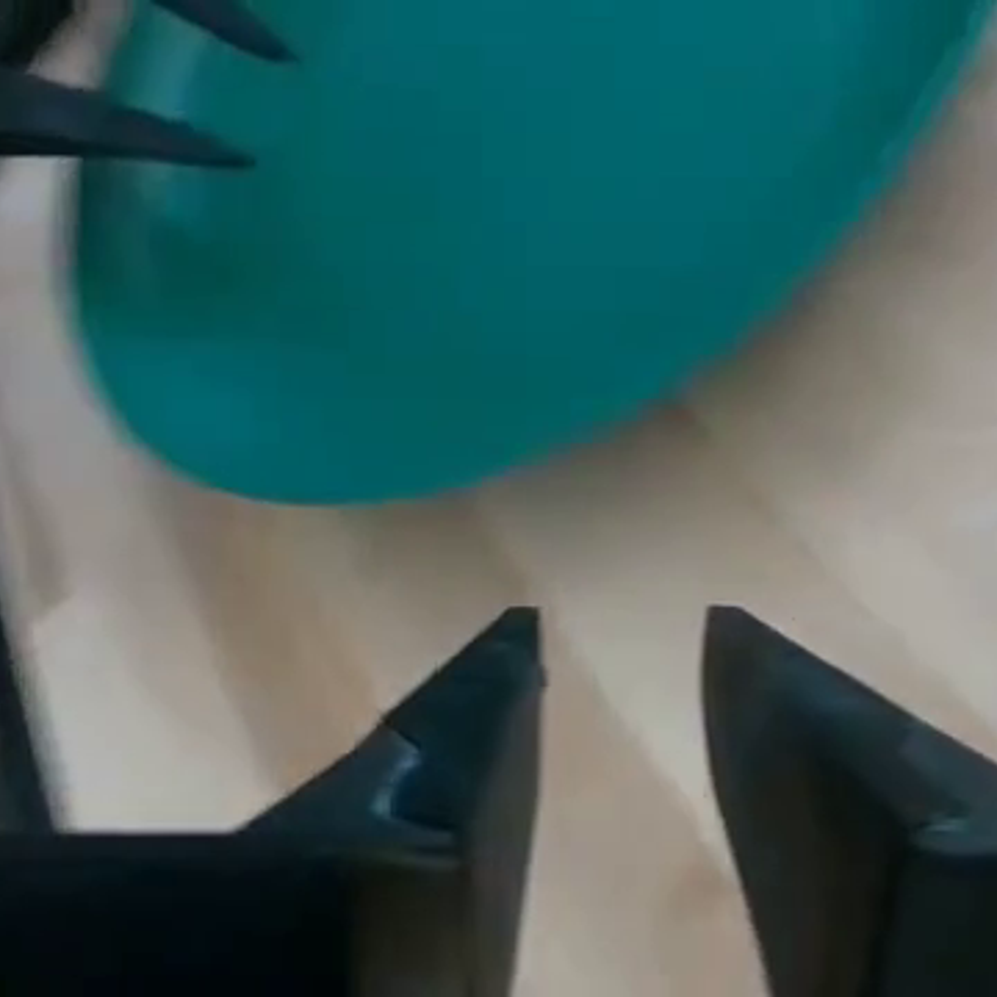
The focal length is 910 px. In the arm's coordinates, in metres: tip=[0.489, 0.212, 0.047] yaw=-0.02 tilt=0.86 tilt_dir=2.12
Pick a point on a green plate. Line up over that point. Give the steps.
Green plate: pixel (560, 178)
Where the gripper would land: (789, 691)
Gap right in the picture ≈ -0.041 m
Gap up in the picture ≈ 0.114 m
Picture right, in the arm's axes = (cos(yaw), sin(yaw)) = (cos(-0.02), sin(-0.02)) = (1.000, -0.020)
Picture up, in the arm's axes = (-sin(yaw), cos(yaw)) = (0.020, 1.000)
Move = gap right * picture right + gap up * picture up = -0.041 * (1.000, -0.020) + 0.114 * (0.020, 1.000) = (-0.039, 0.115) m
New position = tip + move = (0.489, 0.212) + (-0.039, 0.115) = (0.450, 0.327) m
Distance to move = sqrt((-0.039)^2 + 0.115^2) = 0.121 m
Lined up before the move (within 0.02 m)? 0.121 >= 0.02, so no
